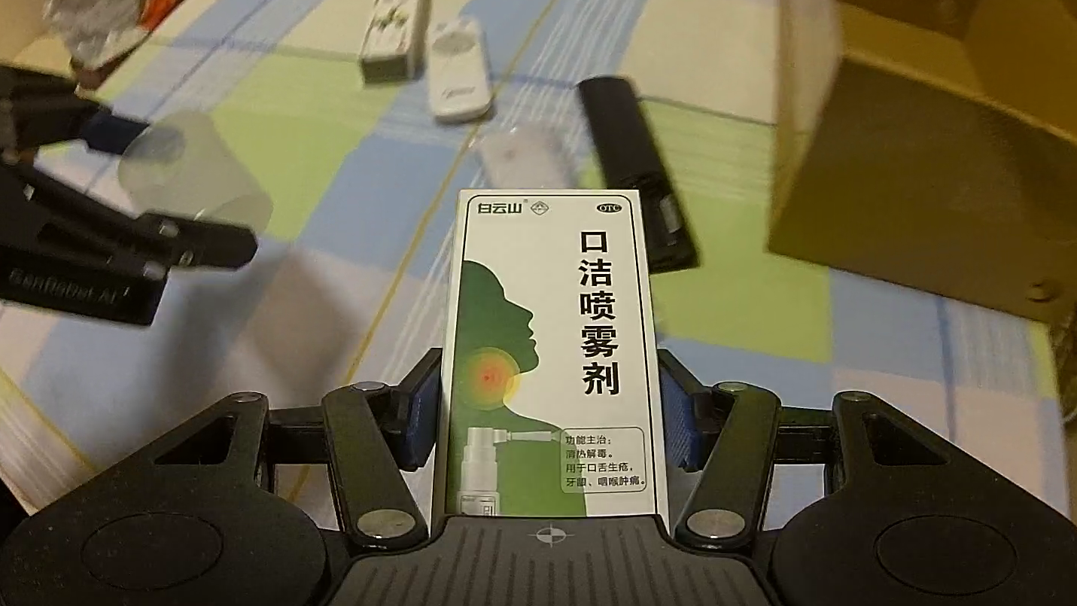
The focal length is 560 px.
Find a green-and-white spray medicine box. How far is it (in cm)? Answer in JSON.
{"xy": [553, 427], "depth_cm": 11.6}
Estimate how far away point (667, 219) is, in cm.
29.1
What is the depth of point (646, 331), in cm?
12.9
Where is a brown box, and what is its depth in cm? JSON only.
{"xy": [963, 149], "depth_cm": 19.5}
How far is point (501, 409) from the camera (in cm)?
11.8
